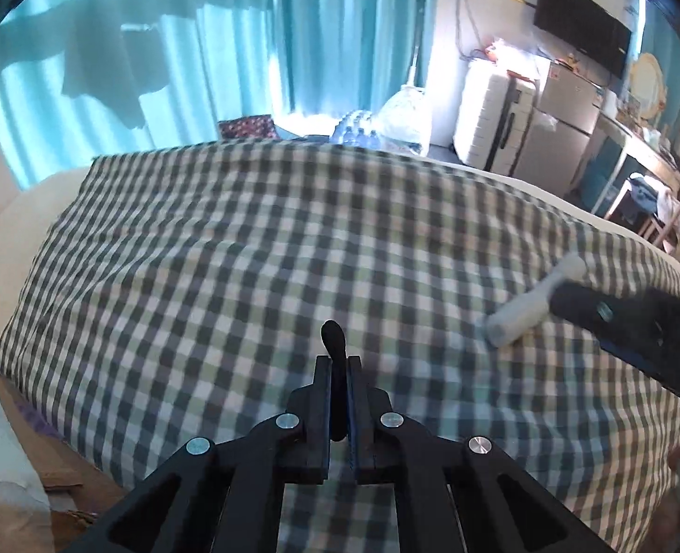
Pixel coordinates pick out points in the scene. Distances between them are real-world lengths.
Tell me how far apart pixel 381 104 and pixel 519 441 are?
75.40 inches

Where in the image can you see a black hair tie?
(335, 341)

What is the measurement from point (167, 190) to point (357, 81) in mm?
1758

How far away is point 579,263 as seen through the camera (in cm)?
17.9

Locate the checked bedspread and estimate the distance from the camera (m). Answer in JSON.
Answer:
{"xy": [235, 271], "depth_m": 0.172}

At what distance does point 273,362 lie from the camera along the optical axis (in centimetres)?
14.4

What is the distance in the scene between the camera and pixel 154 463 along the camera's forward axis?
0.344 feet

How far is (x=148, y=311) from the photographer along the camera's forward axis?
15.5 cm

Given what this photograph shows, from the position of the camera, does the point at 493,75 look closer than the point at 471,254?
No

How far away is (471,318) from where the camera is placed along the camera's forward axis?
162 mm

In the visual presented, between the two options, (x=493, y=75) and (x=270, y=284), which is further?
(x=493, y=75)

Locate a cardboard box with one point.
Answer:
[24,458]

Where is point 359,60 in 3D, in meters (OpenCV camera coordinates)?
(0.126, -1.331, 1.397)

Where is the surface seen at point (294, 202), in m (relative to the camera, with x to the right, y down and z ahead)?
(-0.033, -0.054, 0.203)

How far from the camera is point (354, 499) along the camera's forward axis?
0.106 metres

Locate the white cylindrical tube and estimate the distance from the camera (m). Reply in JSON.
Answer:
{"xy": [531, 306], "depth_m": 0.151}

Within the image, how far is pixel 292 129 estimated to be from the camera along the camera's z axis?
5.169 feet

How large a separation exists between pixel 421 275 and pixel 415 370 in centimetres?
6.2

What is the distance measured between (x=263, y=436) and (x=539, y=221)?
244mm

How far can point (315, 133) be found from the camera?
156.4 cm
